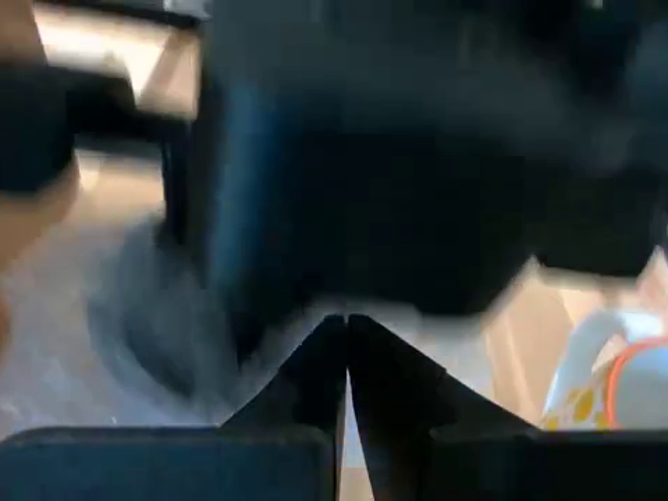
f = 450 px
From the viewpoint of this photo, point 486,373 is 27.1cm away.
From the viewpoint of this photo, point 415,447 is 6.1cm away.
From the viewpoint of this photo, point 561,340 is 30.2cm away.
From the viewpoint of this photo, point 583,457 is 3.6cm away.
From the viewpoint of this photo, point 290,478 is 3.5cm away.
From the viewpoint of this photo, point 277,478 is 3.5cm away.
